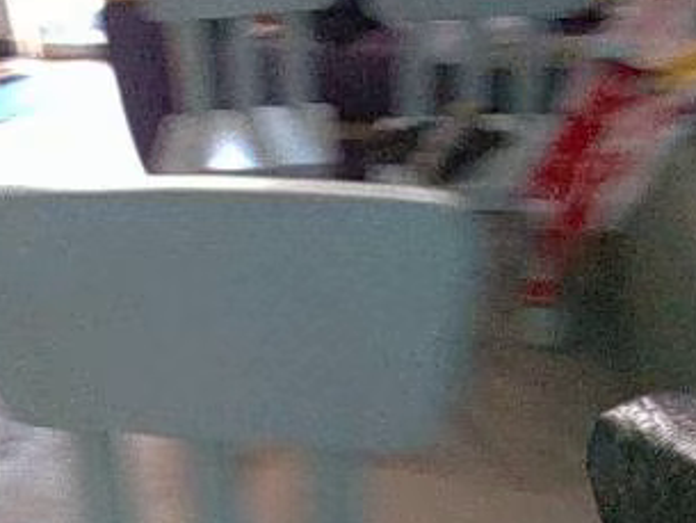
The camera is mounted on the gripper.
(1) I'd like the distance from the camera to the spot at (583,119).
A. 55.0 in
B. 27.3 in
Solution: A
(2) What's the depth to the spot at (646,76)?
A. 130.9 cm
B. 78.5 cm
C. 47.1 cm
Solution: A
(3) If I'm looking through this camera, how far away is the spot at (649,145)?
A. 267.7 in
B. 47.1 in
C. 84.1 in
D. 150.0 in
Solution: B
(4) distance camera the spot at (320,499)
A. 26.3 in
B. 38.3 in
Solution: A
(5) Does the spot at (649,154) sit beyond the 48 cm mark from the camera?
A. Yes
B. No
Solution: A
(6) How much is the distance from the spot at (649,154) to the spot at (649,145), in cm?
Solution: 1.3 cm
